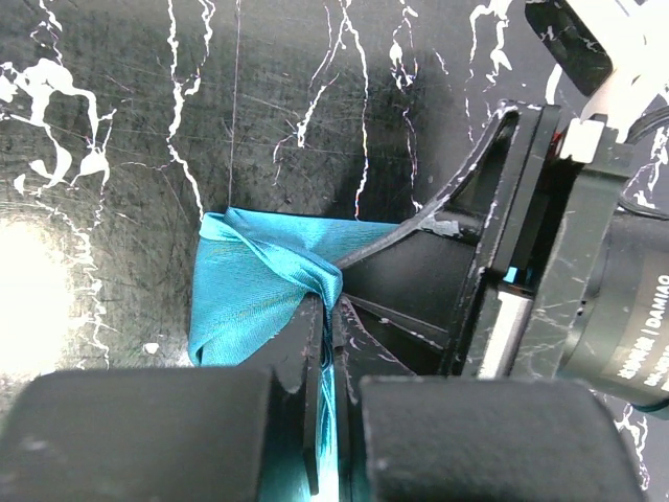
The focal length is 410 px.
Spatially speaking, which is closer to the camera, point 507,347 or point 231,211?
point 507,347

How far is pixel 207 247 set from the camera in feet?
0.524

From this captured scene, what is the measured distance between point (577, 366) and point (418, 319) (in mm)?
48

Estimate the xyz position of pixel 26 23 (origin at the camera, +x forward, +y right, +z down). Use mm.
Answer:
(134, -102, -77)

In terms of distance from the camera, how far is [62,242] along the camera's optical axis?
0.485 ft

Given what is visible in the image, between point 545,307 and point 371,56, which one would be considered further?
point 371,56

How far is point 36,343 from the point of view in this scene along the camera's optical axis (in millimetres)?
150

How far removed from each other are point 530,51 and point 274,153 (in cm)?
14.2

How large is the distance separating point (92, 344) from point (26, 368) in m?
0.023

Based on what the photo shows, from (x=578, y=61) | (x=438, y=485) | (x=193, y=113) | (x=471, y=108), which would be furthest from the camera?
(x=471, y=108)

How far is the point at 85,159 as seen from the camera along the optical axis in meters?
0.146

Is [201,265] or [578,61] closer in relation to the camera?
[578,61]

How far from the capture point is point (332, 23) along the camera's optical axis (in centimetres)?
16.8

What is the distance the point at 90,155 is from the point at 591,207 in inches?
6.29

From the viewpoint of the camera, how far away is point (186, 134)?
0.156 meters

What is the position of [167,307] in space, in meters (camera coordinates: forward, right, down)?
(0.164, -0.068, 0.021)

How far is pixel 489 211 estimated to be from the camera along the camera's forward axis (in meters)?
0.113

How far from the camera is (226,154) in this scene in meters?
0.162

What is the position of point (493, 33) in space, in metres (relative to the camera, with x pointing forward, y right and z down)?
(0.194, 0.076, -0.106)

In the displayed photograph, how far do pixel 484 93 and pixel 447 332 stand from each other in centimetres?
12.8

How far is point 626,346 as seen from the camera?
0.105 m

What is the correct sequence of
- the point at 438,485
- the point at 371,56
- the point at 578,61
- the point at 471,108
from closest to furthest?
1. the point at 438,485
2. the point at 578,61
3. the point at 371,56
4. the point at 471,108

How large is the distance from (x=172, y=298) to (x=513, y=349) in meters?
0.127
